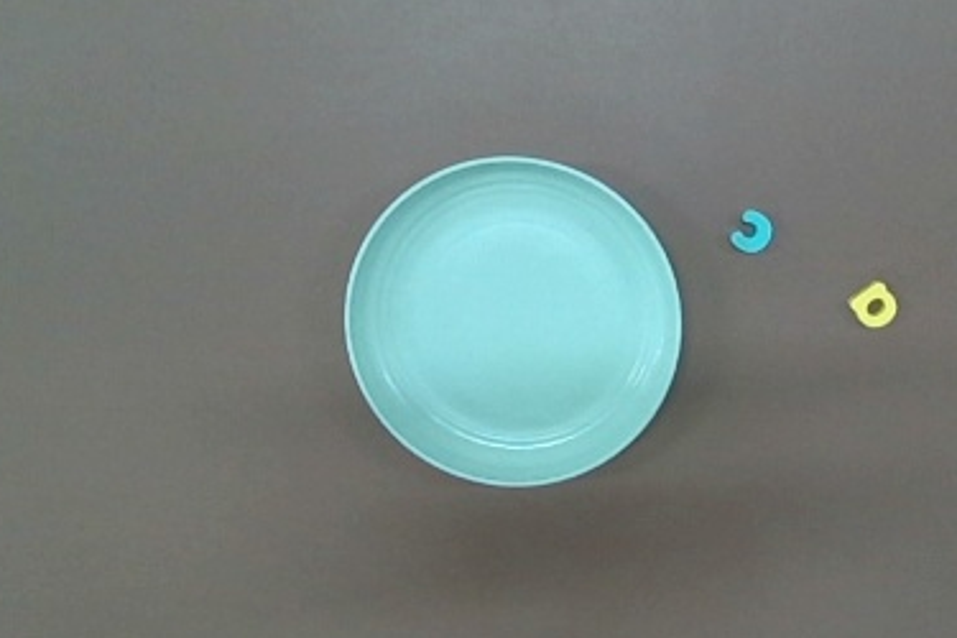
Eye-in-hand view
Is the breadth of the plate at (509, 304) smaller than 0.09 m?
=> No
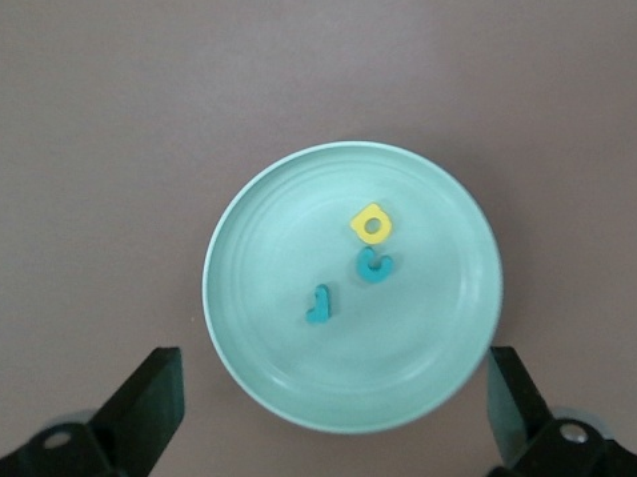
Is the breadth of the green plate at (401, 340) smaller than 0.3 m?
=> Yes
